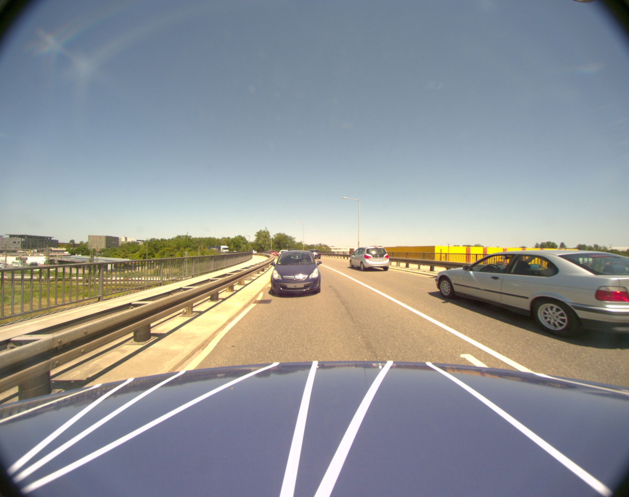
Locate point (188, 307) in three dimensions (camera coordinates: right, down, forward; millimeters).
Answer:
(-2411, 1069, 4198)

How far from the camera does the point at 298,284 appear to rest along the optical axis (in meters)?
6.93

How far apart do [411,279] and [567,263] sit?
7.74 metres

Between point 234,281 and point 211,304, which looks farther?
point 234,281

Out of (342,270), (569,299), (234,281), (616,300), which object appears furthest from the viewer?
(342,270)

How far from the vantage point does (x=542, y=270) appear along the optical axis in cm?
402

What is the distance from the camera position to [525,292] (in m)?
3.97

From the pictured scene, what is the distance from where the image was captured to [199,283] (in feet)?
31.3

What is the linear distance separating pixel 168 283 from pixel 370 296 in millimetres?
7501

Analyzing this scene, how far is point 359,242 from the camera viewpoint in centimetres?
3208

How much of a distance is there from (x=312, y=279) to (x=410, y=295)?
3381mm

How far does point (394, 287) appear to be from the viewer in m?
8.93

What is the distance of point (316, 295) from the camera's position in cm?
774

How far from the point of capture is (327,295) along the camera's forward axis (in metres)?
7.78

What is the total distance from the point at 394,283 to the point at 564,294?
6.58 m

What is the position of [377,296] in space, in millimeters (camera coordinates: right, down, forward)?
(2060, 1522, 7411)

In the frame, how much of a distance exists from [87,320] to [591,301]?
29.1 feet

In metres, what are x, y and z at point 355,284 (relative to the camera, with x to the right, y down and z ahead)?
(1.80, 1.50, 9.98)

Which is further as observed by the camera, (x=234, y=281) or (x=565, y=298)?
(x=234, y=281)

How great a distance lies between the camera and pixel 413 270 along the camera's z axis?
14.5 metres

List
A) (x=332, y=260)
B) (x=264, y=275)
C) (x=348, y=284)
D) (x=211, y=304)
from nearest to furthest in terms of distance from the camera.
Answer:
(x=211, y=304)
(x=348, y=284)
(x=264, y=275)
(x=332, y=260)

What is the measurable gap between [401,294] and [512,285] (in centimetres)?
348

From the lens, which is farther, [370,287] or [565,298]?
[370,287]
